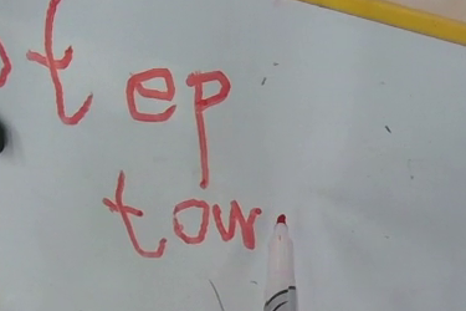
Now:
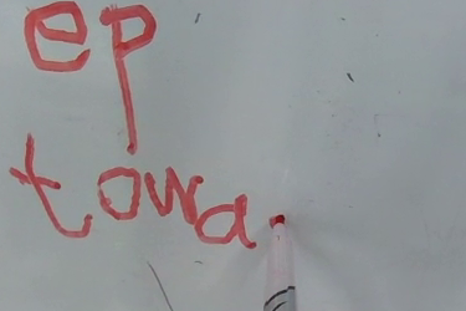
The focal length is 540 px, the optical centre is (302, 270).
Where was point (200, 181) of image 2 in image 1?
[259, 212]
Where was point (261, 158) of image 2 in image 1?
[311, 194]
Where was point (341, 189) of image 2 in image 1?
[378, 222]
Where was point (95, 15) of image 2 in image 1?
[182, 78]
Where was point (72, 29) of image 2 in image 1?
[164, 89]
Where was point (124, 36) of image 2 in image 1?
[204, 95]
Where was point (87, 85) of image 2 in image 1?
[172, 132]
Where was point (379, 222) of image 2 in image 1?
[412, 251]
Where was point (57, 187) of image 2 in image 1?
[140, 214]
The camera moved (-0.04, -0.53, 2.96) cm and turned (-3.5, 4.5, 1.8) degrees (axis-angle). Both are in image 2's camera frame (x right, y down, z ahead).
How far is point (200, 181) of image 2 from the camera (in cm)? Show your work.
Same point in image 1: (259, 212)
Lens distortion: small
With the camera's turn undone = (259, 212) rotated by (3.5, -4.5, -1.8) degrees = (213, 180)
Disparity in x = 213 - 200 = 13 px
Pixels from centre = 213 - 302 = -89 px
Depth = (focal length × move right - pixels from centre × move ahead) / disparity = (540 × (-0.04) - (-89) × 2.96) / 13 = (-21.6 - (-263.44)) / 13 = 241.84 / 13 = 18.6 cm
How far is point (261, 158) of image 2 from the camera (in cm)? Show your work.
Same point in image 1: (311, 194)
Lens distortion: small
With the camera's turn undone = (311, 194) rotated by (3.5, -4.5, -1.8) degrees = (265, 160)
Disparity in x = 265 - 261 = 4 px, too small to triangulate
Estimated depth ≈ 17.3 cm
